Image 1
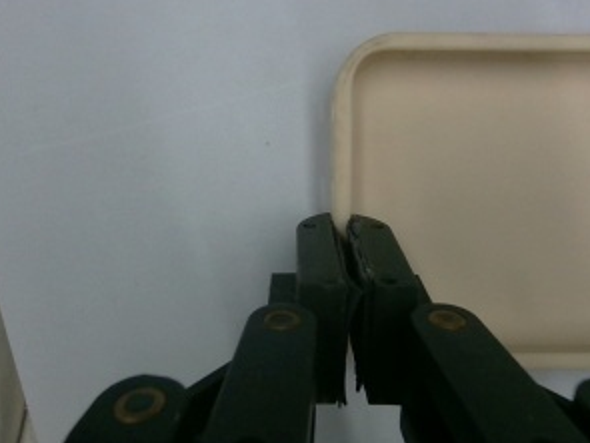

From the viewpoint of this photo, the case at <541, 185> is 4.4in away.
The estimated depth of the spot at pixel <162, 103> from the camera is 4.5in.
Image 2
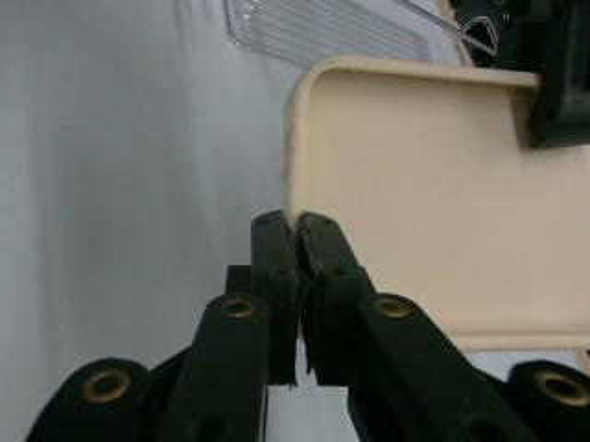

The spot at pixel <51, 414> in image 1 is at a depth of 4.5in.
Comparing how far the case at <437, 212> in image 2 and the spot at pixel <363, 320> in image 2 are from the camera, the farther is the case at <437, 212> in image 2.
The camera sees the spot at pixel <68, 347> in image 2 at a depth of 5.5in.
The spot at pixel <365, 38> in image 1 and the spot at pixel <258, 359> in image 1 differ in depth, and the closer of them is the spot at pixel <258, 359> in image 1.
